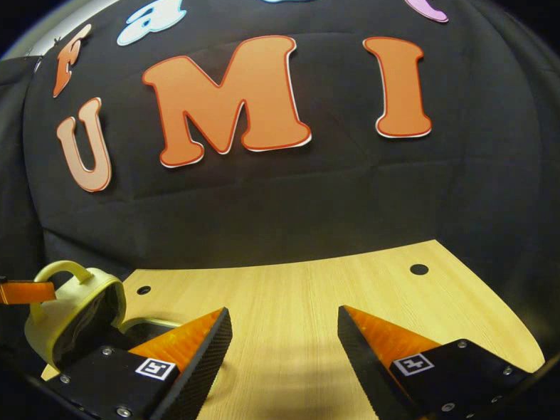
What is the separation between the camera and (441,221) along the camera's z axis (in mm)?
584

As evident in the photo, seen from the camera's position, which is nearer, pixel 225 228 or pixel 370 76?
pixel 370 76

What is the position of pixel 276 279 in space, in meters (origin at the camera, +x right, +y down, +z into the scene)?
(-0.009, 0.216, 0.603)

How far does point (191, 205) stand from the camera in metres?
0.562

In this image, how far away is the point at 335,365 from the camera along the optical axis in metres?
0.318

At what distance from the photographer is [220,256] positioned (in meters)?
0.649

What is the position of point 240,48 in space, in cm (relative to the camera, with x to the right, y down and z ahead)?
(-8.5, -40.3, 37.9)

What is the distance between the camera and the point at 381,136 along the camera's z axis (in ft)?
1.538

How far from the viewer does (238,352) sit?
1.233ft

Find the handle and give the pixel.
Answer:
[59, 268]

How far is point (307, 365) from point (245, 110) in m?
0.593

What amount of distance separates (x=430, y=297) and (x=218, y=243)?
58.4cm

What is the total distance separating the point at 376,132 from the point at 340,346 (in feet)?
1.719

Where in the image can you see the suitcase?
(66, 338)

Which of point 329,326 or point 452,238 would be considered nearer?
point 329,326

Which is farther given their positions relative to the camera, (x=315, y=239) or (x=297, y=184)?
(x=315, y=239)

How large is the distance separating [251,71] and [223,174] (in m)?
0.276

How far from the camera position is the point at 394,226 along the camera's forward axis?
0.595 m

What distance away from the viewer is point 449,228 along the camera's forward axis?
0.593 m
